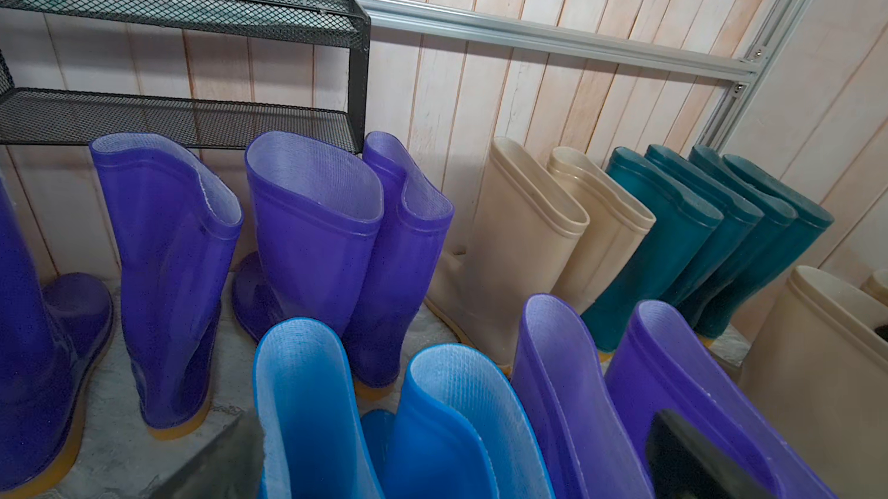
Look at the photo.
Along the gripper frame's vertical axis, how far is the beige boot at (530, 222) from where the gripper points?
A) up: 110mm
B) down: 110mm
B
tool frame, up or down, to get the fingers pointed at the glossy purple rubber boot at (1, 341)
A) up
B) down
B
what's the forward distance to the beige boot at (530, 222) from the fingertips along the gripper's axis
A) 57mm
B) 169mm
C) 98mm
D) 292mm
D
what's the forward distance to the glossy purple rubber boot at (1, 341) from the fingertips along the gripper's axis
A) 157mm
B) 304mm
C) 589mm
A
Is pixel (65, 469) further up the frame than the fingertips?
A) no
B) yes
A
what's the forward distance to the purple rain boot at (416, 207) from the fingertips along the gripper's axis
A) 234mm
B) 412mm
A
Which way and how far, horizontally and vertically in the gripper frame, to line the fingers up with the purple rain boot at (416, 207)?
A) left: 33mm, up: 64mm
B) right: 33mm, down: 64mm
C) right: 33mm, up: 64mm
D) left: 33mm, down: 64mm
D
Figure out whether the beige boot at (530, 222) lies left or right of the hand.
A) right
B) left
A
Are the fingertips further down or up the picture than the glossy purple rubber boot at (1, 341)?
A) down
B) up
A
